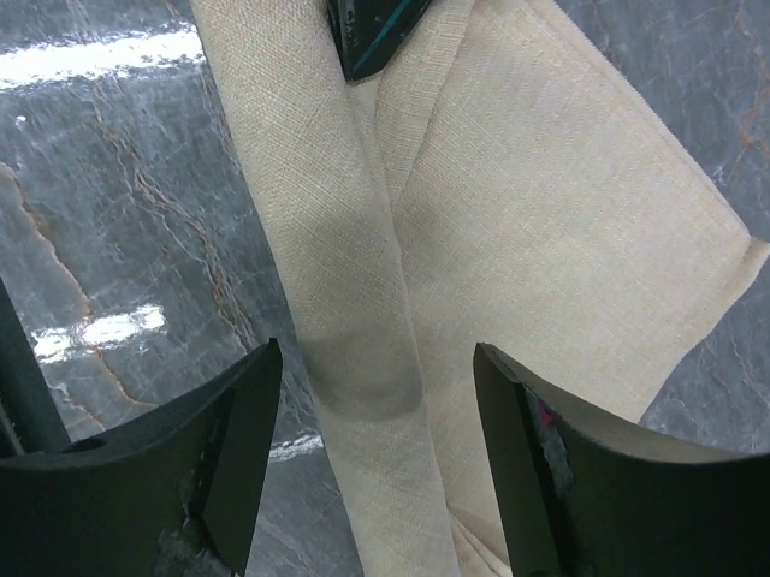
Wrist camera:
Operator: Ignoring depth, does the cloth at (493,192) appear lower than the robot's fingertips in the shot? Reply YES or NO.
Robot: NO.
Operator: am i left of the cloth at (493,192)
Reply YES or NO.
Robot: YES
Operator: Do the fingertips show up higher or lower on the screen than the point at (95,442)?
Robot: The fingertips are higher in the photo.
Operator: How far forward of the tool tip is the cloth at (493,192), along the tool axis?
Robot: Around 6.4 cm to go.
